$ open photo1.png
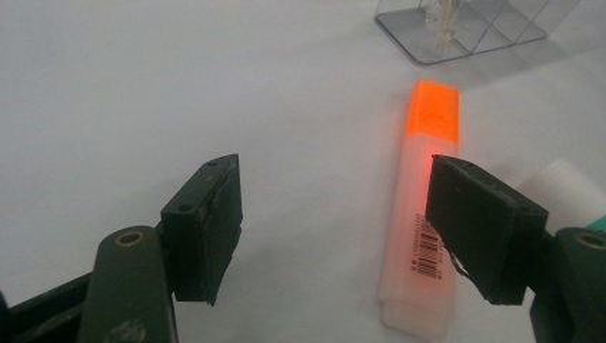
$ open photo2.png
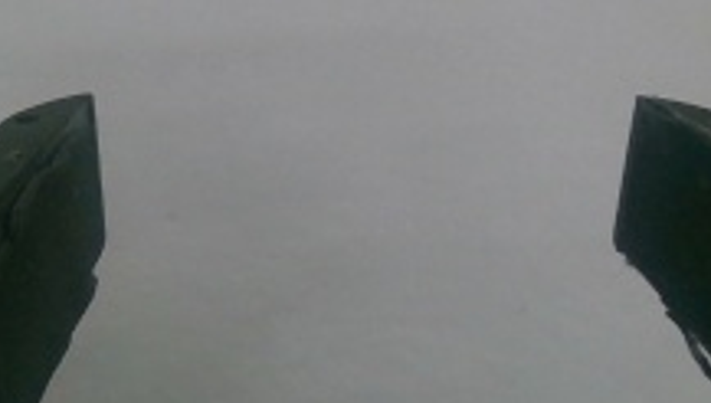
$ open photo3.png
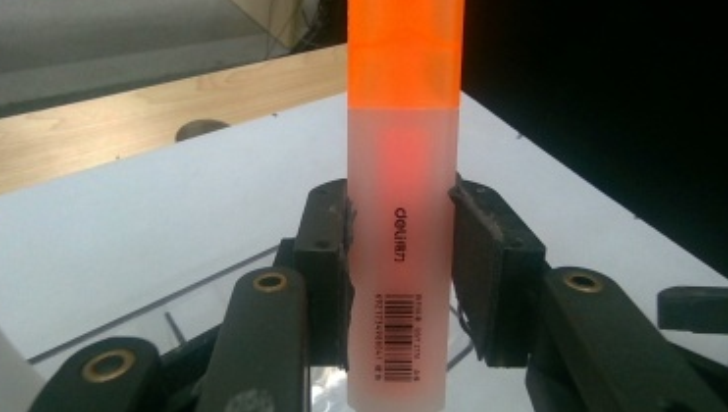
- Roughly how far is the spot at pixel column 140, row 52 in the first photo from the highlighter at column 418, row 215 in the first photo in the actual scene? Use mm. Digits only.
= 169
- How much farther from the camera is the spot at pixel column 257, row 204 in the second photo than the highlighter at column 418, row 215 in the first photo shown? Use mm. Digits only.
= 30
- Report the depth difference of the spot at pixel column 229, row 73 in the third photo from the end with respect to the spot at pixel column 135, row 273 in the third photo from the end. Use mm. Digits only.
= 119
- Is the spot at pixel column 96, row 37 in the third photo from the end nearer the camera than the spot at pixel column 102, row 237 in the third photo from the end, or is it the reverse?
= spot at pixel column 102, row 237 in the third photo from the end
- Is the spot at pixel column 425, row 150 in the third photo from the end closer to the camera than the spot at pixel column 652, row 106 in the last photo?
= Yes
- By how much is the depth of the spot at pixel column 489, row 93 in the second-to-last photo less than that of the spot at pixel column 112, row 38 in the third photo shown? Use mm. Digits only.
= 1406
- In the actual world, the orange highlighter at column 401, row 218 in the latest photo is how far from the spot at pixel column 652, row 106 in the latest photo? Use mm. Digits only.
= 532
